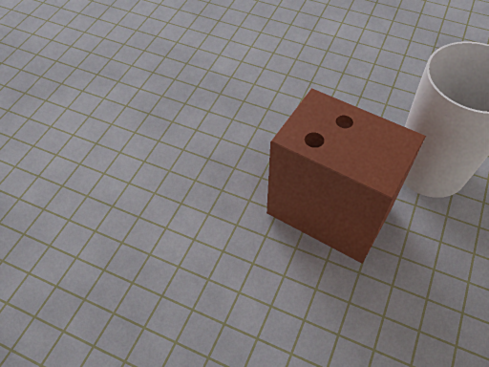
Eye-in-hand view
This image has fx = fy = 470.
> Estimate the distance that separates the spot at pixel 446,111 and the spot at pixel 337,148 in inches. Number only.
2.4
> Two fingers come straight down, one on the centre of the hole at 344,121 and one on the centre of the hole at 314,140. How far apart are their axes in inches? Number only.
0.8
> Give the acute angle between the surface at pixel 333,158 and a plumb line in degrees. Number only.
90
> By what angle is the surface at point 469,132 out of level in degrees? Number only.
88
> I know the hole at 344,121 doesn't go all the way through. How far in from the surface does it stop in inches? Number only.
0.2
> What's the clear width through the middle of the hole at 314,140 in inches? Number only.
0.4
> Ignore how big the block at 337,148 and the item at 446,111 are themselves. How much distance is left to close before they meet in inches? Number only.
0.7
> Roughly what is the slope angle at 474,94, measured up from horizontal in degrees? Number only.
88
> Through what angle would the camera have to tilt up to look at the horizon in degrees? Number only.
56
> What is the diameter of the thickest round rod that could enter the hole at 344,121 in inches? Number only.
0.4
